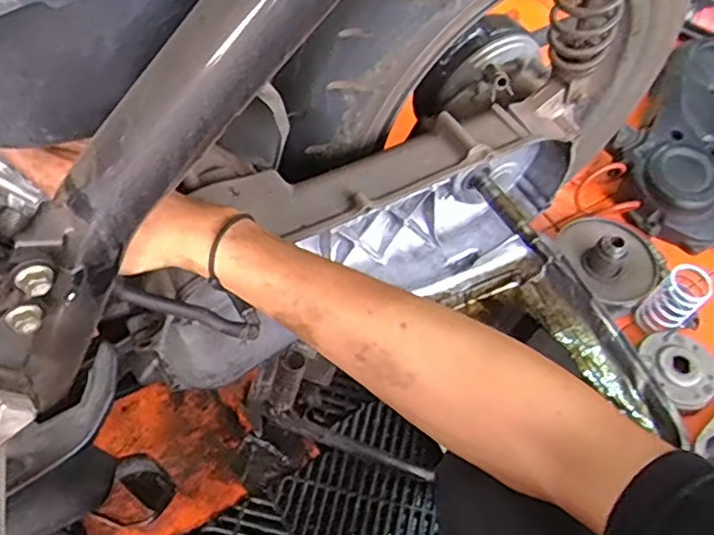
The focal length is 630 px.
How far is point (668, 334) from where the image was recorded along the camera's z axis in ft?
2.816

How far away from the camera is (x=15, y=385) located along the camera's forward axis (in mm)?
335

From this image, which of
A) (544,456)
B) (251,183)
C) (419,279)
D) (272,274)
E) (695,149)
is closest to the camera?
(544,456)

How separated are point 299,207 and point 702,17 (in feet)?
3.633

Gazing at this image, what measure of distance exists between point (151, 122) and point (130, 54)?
4.6 centimetres

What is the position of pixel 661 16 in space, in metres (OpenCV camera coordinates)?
(0.340, -0.281, 0.689)

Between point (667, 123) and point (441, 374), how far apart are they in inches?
34.45

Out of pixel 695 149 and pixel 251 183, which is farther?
pixel 695 149

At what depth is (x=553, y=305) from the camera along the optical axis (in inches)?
34.80

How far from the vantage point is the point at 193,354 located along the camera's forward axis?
60.8 centimetres

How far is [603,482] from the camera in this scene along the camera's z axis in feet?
1.053

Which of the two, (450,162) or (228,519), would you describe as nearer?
(450,162)

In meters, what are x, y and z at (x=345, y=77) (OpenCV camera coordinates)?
(-0.009, -0.162, 0.533)

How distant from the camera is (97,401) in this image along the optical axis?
1.340 feet

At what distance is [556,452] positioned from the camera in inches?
13.12

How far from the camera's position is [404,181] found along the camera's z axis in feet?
1.717

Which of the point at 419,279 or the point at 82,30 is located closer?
the point at 82,30

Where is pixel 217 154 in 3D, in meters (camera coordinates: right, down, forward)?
(-0.124, -0.101, 0.562)

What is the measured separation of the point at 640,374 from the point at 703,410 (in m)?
0.091

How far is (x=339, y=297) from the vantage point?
37.3 centimetres

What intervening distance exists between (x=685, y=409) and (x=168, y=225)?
727 mm

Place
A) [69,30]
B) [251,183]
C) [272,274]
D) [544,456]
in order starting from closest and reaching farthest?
[69,30], [544,456], [272,274], [251,183]

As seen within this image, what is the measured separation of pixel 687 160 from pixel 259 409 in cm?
75.7
